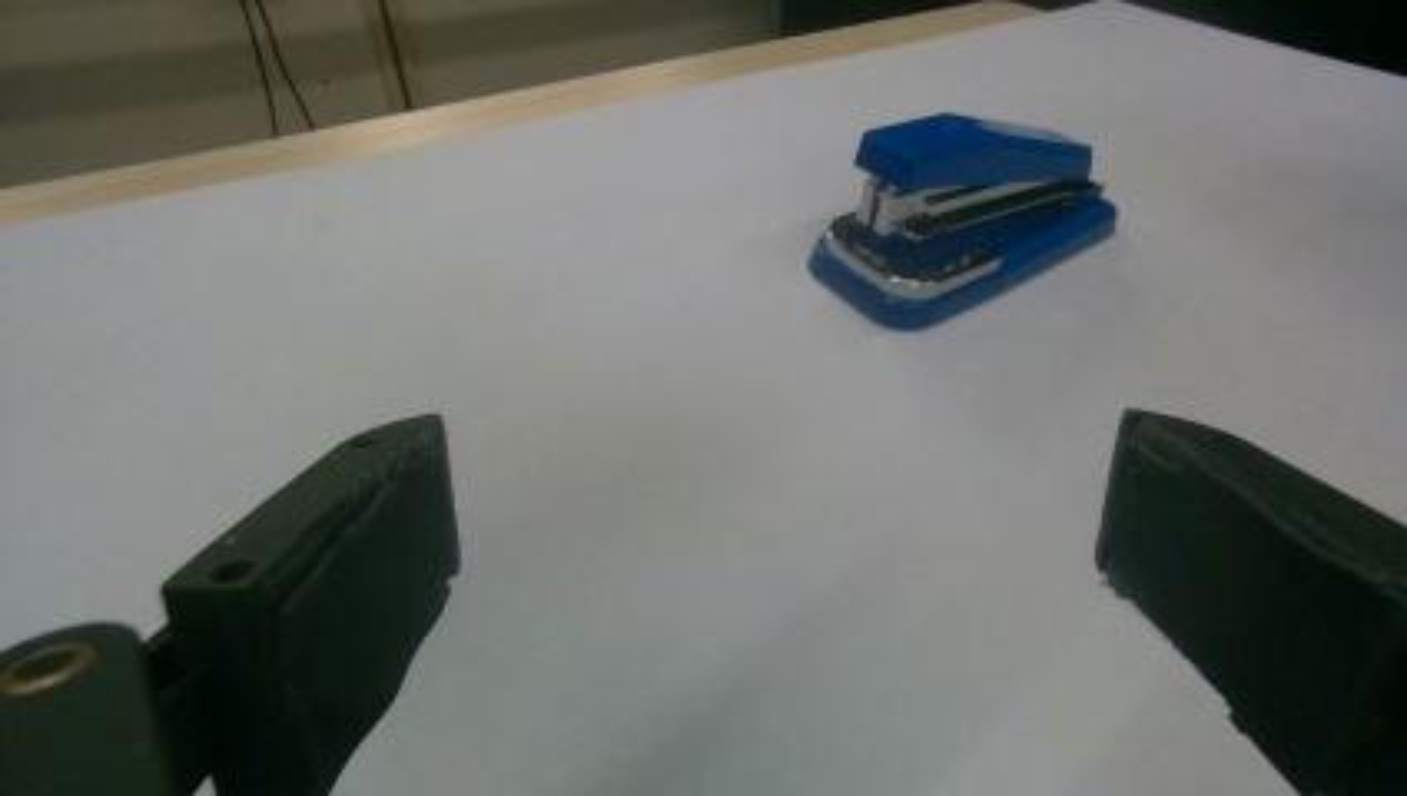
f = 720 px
Depth to the blue stapler, please. Measure in centimetres. Format: JSON
Answer:
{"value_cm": 26.3}
longest dimension the blue stapler
Measure in centimetres. Format: JSON
Answer:
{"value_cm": 11.6}
The blue stapler — how wide is it in reality? Measure in centimetres. Format: JSON
Answer:
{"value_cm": 6.7}
